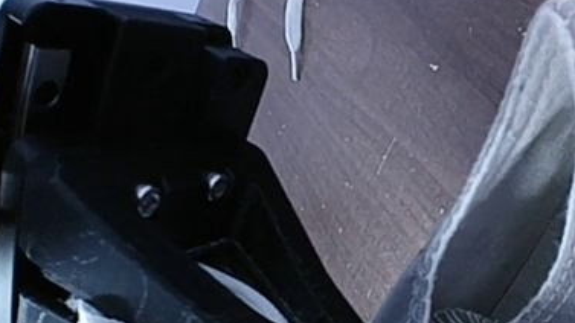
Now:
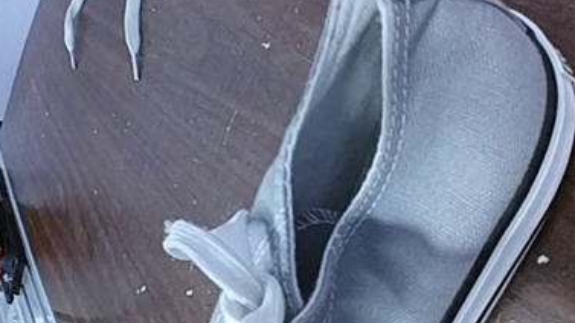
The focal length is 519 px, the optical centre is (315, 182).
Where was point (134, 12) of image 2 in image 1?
[297, 5]
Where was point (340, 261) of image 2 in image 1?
out of view
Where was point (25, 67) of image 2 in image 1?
hidden
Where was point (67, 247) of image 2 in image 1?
hidden
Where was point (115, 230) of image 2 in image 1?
hidden
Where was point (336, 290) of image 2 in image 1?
out of view
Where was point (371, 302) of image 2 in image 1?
out of view
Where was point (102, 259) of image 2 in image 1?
hidden
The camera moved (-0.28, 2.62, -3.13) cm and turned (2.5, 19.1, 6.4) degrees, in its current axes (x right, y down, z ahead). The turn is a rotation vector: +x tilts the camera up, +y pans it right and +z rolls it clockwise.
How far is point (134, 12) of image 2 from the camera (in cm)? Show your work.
In image 1: (297, 5)
Lens distortion: too large to triangulate
Depth: about 34.2 cm
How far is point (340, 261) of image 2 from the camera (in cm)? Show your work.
In image 1: out of view, so can't triangulate
Depth: about 13.8 cm
